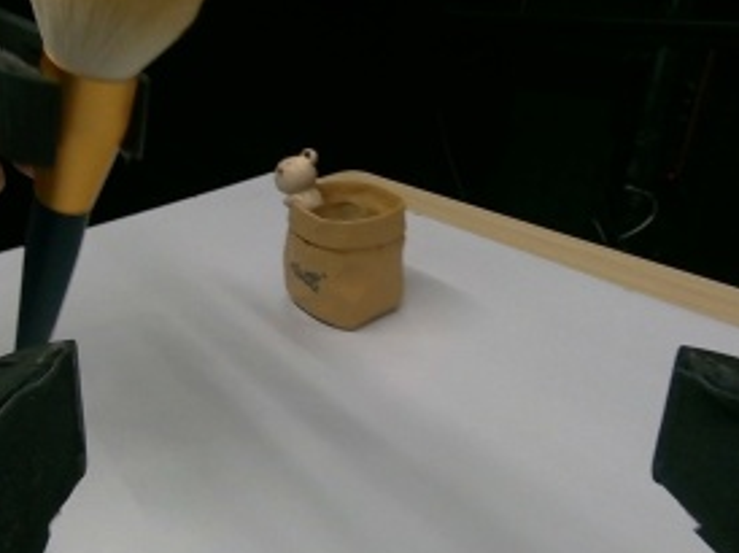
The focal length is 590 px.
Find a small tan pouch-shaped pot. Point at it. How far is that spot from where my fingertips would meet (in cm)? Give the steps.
Where the fingertips would meet: at (355, 349), depth ≈ 11.2 cm
Small tan pouch-shaped pot: at (346, 257), depth ≈ 35.9 cm
Ahead = object depth − fingertip depth = 35.9 − 11.2 = 24.7 cm
Right of the fingertips ≈ 1.4 cm
Down from the fingertips ≈ -4.2 cm
Straight-line distance = √(ahead² + right² + down²) = √(24.7² + 1.4² + (-4.2)²) = 25.1 cm
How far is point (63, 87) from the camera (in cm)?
14.9
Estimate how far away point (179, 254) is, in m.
0.499
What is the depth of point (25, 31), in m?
0.199
